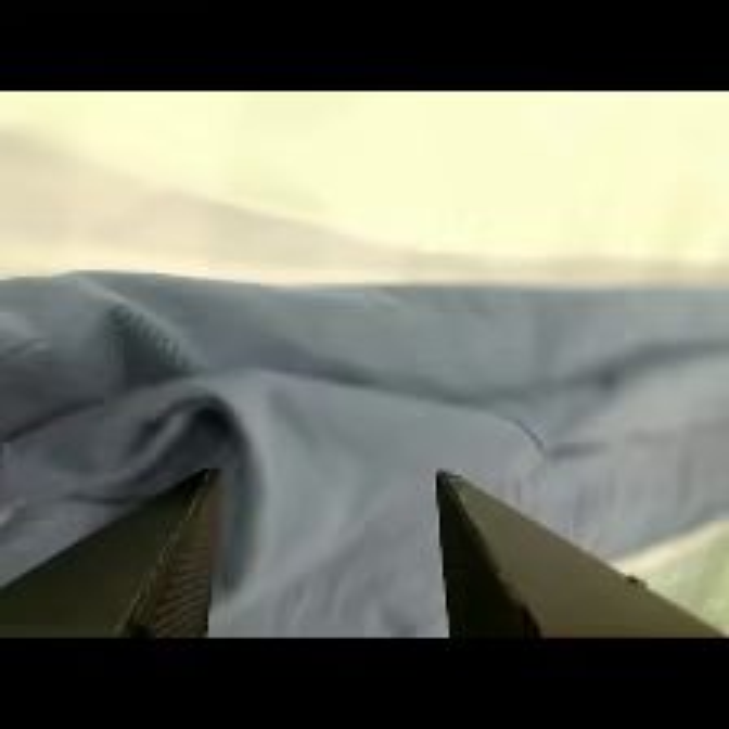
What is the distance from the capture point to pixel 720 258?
16.23 inches

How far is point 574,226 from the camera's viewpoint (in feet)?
1.043

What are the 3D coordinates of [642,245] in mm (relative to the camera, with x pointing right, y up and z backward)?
(138, 60, -357)

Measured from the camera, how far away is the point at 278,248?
22.9cm

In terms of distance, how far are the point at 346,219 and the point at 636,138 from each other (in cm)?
15.3

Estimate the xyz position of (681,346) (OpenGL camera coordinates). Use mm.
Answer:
(177, 16, -403)

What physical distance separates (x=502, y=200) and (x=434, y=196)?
0.117ft

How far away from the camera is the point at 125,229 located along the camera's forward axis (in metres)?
0.196

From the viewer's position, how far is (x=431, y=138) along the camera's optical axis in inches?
9.87

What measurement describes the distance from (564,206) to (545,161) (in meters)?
0.026

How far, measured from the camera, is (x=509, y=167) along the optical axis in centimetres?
28.0

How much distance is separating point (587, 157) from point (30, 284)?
219 mm

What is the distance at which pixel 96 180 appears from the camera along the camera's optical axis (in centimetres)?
18.7

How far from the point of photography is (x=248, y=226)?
0.219m

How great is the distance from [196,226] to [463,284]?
0.378 ft

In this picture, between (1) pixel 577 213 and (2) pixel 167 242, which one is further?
(1) pixel 577 213

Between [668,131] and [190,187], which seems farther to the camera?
[668,131]

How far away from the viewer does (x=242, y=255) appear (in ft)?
0.727

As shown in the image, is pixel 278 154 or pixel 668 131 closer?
pixel 278 154

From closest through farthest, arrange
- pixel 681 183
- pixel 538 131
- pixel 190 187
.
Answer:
pixel 190 187 < pixel 538 131 < pixel 681 183

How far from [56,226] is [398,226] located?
4.43 inches

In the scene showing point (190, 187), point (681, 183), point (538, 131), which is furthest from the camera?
point (681, 183)

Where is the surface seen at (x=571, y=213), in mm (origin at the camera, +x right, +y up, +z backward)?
(93, 66, -314)
